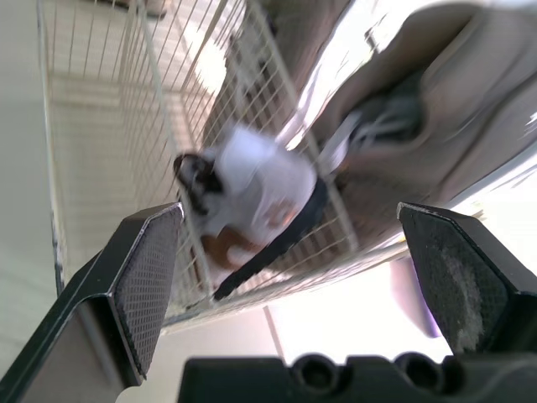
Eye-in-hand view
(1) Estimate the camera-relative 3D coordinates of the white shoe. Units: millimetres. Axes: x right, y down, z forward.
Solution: (-4, -1, 170)
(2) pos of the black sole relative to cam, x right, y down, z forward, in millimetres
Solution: (25, 10, 184)
